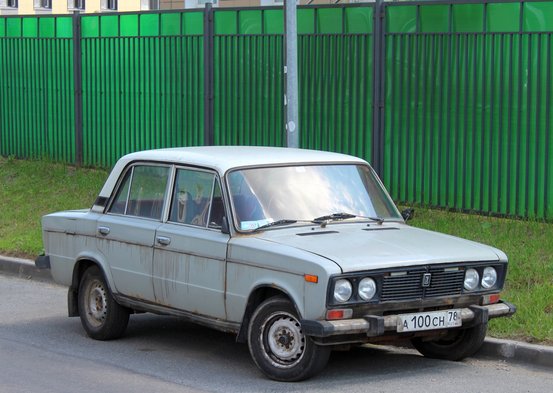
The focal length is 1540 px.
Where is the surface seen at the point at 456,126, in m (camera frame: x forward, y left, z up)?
(19.20, -2.24, 0.87)

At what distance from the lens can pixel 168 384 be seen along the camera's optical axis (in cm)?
1069

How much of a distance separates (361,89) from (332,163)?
861cm

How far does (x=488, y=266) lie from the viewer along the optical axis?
11109 mm

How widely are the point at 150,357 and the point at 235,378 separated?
4.71 ft

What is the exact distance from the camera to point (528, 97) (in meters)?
18.1

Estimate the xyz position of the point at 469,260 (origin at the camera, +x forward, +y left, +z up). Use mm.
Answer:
(10789, -1349, -445)

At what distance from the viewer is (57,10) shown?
72.0m

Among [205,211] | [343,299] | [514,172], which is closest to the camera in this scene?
[343,299]

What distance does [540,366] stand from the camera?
11.6 meters

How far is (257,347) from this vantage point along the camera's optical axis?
1071 centimetres

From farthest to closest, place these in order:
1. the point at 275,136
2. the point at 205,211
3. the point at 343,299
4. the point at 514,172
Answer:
the point at 275,136, the point at 514,172, the point at 205,211, the point at 343,299

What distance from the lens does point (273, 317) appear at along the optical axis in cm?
1058

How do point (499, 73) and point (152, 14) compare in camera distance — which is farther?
point (152, 14)

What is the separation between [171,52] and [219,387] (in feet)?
50.5

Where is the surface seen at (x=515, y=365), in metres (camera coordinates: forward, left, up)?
(11.83, -1.83, -1.30)

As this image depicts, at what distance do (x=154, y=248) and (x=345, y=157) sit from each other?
6.06 ft

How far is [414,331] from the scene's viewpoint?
10312mm

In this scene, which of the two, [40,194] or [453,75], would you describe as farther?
[40,194]

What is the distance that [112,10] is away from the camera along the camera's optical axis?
7462cm

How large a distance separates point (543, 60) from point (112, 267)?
696 centimetres

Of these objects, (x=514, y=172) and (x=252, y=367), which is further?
(x=514, y=172)

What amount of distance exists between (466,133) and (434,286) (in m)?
8.75
